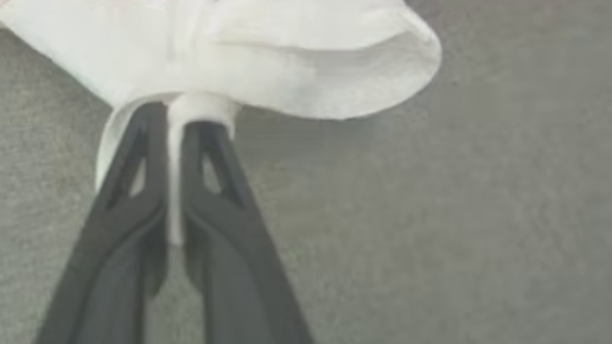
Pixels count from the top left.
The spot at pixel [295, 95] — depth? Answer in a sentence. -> The spot at pixel [295, 95] sits about 15.7 cm away.
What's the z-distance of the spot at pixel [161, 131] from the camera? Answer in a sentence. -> Its depth is about 9.1 cm.
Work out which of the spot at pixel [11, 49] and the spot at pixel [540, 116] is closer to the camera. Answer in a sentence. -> The spot at pixel [11, 49] is nearer.
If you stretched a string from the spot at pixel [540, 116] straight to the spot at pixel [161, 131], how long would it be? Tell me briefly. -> About 16.4 cm, straight-line.
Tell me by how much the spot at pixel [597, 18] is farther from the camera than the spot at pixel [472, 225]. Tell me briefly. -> About 4.5 cm.
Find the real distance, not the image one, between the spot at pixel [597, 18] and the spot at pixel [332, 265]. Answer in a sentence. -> They're about 15.2 cm apart.
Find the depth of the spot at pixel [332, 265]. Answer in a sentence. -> The spot at pixel [332, 265] sits about 17.9 cm away.
